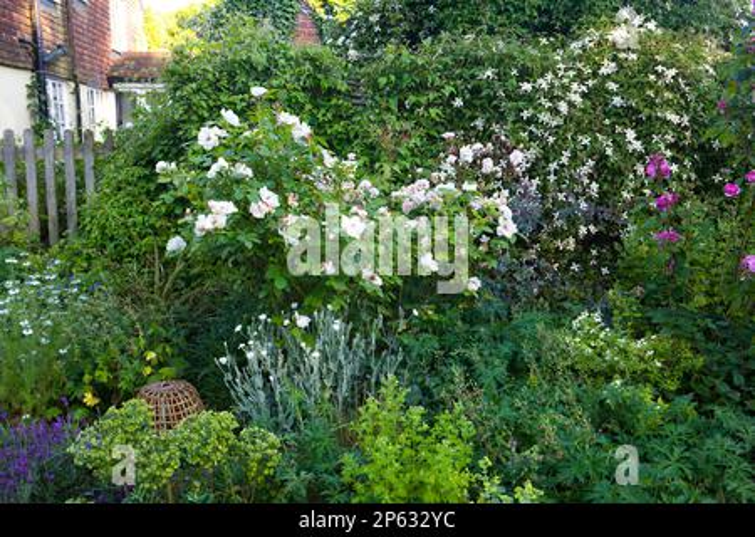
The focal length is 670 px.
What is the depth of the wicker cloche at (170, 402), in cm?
318.0
